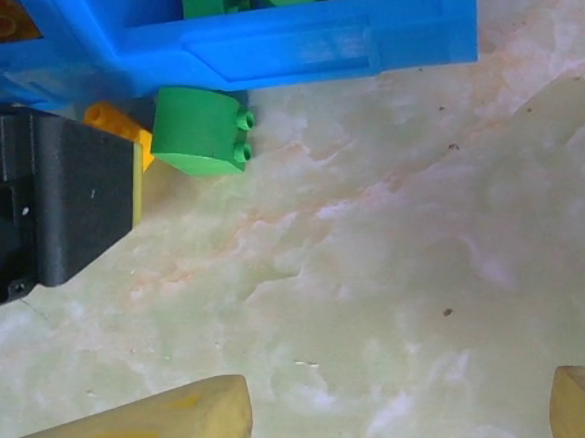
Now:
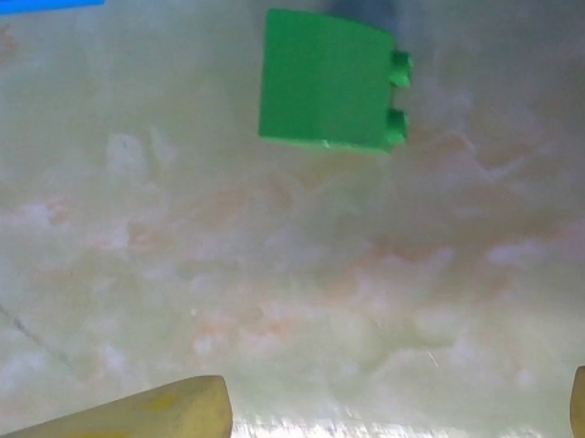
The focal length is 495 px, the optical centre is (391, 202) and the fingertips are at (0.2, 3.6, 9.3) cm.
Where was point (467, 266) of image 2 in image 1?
[305, 222]
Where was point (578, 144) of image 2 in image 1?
[369, 141]
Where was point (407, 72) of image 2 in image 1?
[246, 120]
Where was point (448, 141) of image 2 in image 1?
[293, 146]
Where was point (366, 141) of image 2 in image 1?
[225, 159]
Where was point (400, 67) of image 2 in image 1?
[242, 117]
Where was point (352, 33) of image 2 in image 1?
[211, 98]
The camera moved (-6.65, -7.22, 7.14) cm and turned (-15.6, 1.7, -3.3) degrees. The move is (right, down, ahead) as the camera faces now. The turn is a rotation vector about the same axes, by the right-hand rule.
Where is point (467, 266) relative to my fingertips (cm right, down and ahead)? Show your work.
In image 1: (305, 222)
Lens distortion: small
Corrected for the turn = (305, 222) rotated by (15.6, -1.7, 3.3) degrees = (290, 79)
Disparity in y = 79 - 266 = -187 px
Pixels from centre = 79 - 202 = -123 px
Depth = (focal length · move down - pixels from centre · move ahead) / disparity = (495 · (-7.22) - (-123) · 7.14) / (-187) = (-3573.9 - (-878.22)) / (-187) = -2695.68 / (-187) = 14.4 cm
Right of the camera = (x - centre x) · depth / focal length = (467 - 391) · 14.4 / 495 = 2.2 cm
Down from the camera = (y - centre y) · depth / focal length = (266 - 202) · 14.4 / 495 = 1.9 cm
From the fingertips = (right, down, depth) - fingertips = (2.2, 1.9, 14.4) - (0.2, 3.6, 9.3) = (2.0, -1.7, 5.1) cm
Is that point where the fingertips would close? no
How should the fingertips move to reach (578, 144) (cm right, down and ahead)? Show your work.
In image 1: (369, 141)
Lens distortion: small
Corrected for the turn = (369, 141) rotated by (15.6, -1.7, 3.3) degrees = (360, -6)
Disparity in x = 360 - 578 = -218 px
Pixels from centre = 360 - 391 = -31 px
Depth = (focal length · move right - pixels from centre · move ahead) / disparity = (495 · (-6.65) - (-31) · 7.14) / (-218) = (-3291.75 - (-221.34)) / (-218) = -3070.41 / (-218) = 14.1 cm
Right of the camera = (x - centre x) · depth / focal length = (578 - 391) · 14.1 / 495 = 5.3 cm
Down from the camera = (y - centre y) · depth / focal length = (144 - 202) · 14.1 / 495 = -1.7 cm
From the fingertips = (right, down, depth) - fingertips = (5.3, -1.7, 14.1) - (0.2, 3.6, 9.3) = (5.1, -5.3, 4.8) cm
Is that point where the fingertips would close? no
